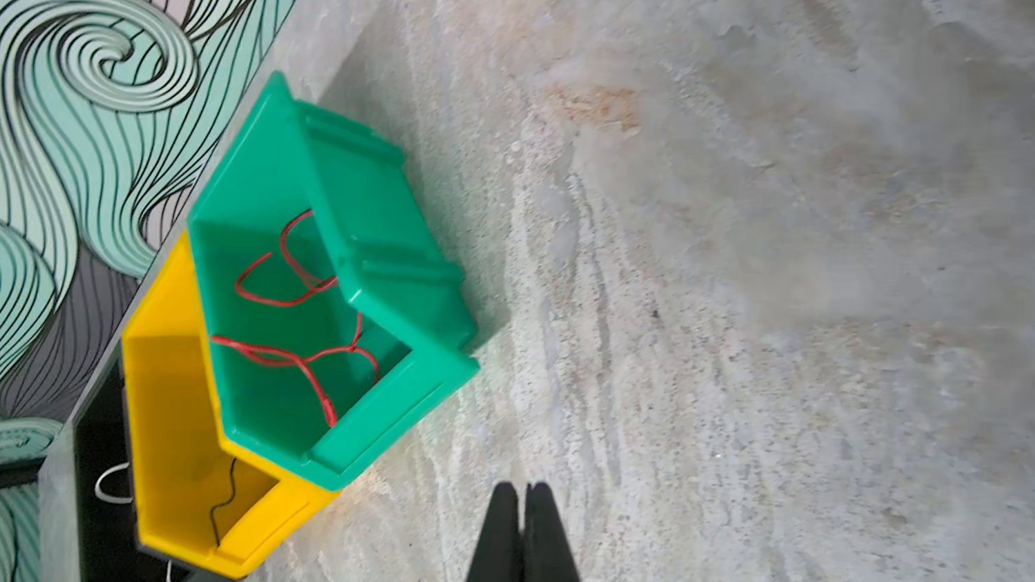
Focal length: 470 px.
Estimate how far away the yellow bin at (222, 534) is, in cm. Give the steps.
Real span: about 18.2 cm
Edge pixels: (127, 326), (263, 559)
Apparent span = sqrt((263 - 127)^2 + (559 - 326)^2) = 270 px
Distance from the camera = focal length * real span / apparent span = 470 * 18.2 / 270 = 31.7 cm
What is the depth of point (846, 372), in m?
0.161
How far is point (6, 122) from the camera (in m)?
0.422
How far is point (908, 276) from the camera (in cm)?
15.4
